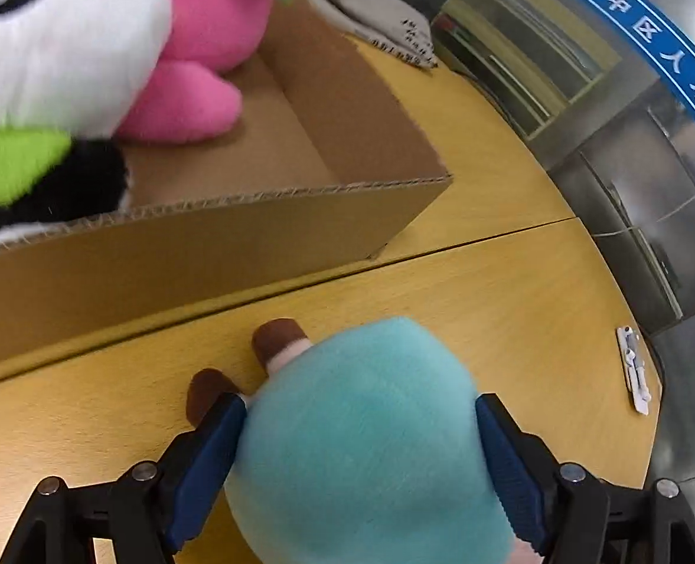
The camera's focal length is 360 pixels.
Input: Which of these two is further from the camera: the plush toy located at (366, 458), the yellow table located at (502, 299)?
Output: The yellow table
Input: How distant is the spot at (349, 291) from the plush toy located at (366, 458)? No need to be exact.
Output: 16 cm
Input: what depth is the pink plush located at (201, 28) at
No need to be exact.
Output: 19 cm
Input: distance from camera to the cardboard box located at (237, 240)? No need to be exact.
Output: 15 cm
